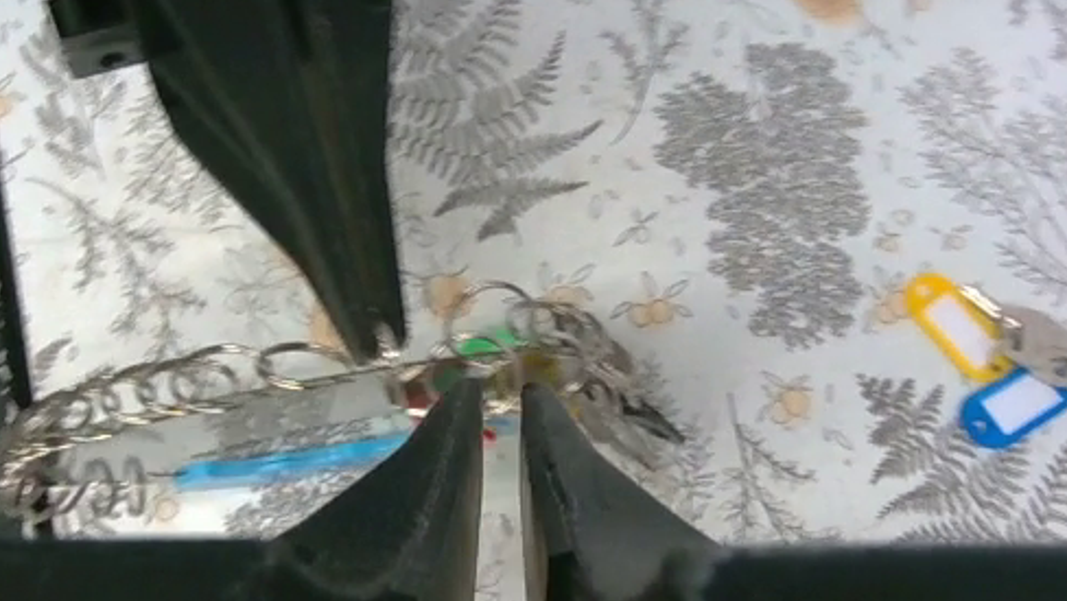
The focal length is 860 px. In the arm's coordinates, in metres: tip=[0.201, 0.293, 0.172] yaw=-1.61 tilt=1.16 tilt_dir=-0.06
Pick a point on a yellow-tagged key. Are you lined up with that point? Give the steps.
Yellow-tagged key: pixel (941, 309)
Where the gripper would land if lowered vertically: (483, 478)
Error right in the picture ≈ 0.178 m
Error up in the picture ≈ 0.066 m
Picture right, in the arm's axes = (cos(yaw), sin(yaw)) = (cos(-1.61), sin(-1.61)) = (-0.039, -0.999)
Picture up, in the arm's axes = (-sin(yaw), cos(yaw)) = (0.999, -0.039)
Move = error right · picture right + error up · picture up = 0.178 · (-0.039, -0.999) + 0.066 · (0.999, -0.039) = (0.059, -0.180) m
Goal = tip + move = (0.201, 0.293) + (0.059, -0.180) = (0.260, 0.113) m
Distance to move = √(0.059² + (-0.180)²) = 0.189 m
Lined up (within 0.02 m)? 0.189 ≥ 0.02, so no
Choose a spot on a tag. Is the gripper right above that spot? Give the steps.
Tag: pixel (1009, 407)
Where the gripper would land if lowered vertically: (483, 478)
Error right in the picture ≈ 0.198 m
Error up in the picture ≈ 0.027 m
Picture right, in the arm's axes = (cos(yaw), sin(yaw)) = (cos(-1.61), sin(-1.61)) = (-0.039, -0.999)
Picture up, in the arm's axes = (-sin(yaw), cos(yaw)) = (0.999, -0.039)
Move = error right · picture right + error up · picture up = 0.198 · (-0.039, -0.999) + 0.027 · (0.999, -0.039) = (0.019, -0.199) m
Goal = tip + move = (0.201, 0.293) + (0.019, -0.199) = (0.220, 0.094) m
Distance to move = √(0.019² + (-0.199)²) = 0.200 m
Lined up (within 0.02 m)? 0.200 ≥ 0.02, so no
